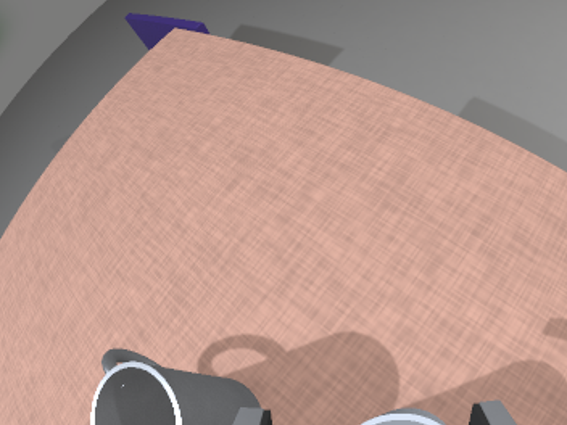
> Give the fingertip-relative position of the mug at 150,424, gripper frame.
Shift 14 cm to the left, 9 cm down and 8 cm forward.
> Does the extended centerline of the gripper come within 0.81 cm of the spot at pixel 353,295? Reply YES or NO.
NO.
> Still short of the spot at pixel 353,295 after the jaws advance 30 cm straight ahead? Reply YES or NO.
NO.
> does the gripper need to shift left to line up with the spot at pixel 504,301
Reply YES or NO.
NO.
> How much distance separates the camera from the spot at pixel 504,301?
The camera is 24 cm from the spot at pixel 504,301.
